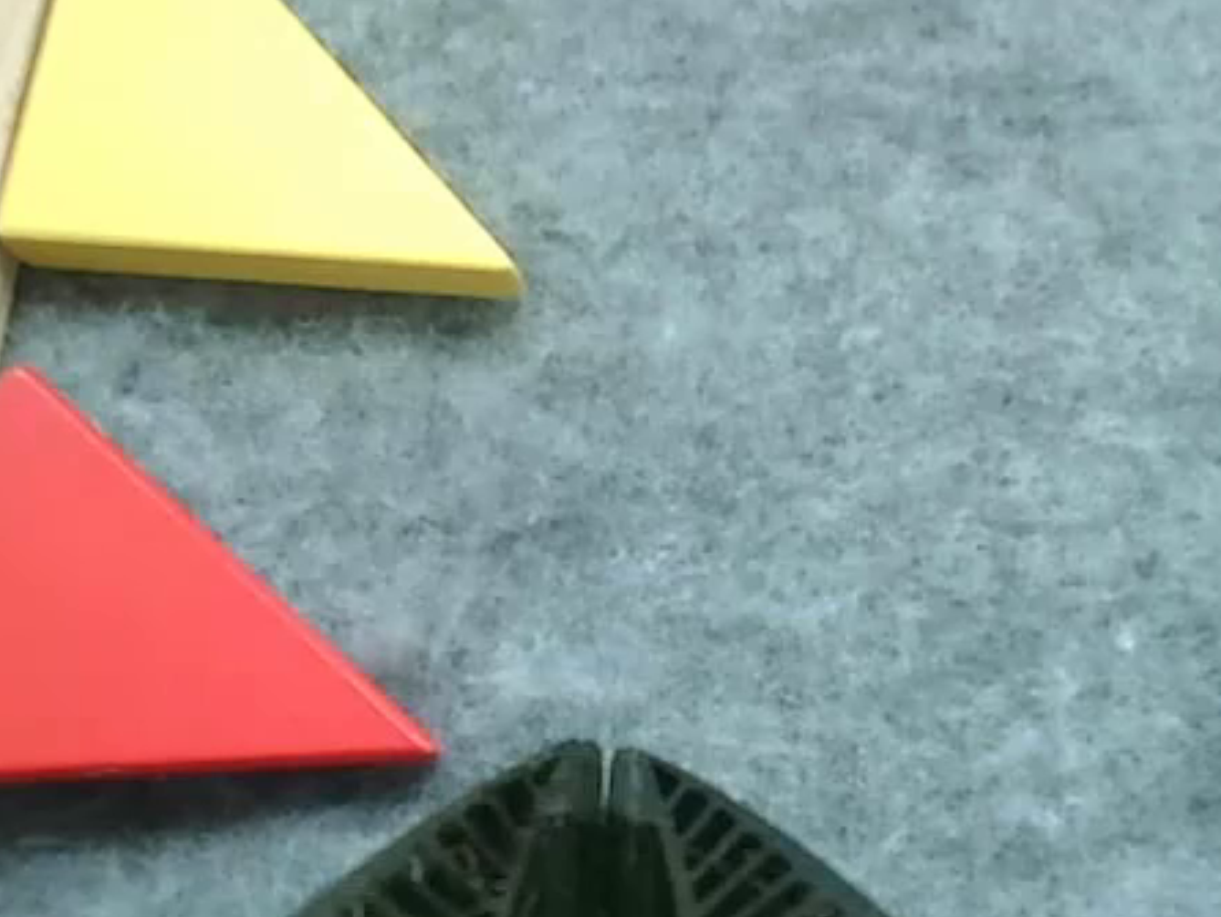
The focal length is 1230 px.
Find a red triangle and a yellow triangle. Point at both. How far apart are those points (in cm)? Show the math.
Red triangle: at (12, 611), depth ≈ 13.6 cm
Yellow triangle: at (195, 143), depth ≈ 16.2 cm
Gap in the image plane ≈ 6.1 cm
Depth gap = 16.2 - 13.6 = 2.6 cm
Straight-line distance = sqrt(gap in the image plane^2 + depth gap^2) = sqrt(6.1^2 + 2.6^2) = 6.6 cm
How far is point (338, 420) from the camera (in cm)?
16.0
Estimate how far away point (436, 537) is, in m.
0.15
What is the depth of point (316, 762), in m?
0.14
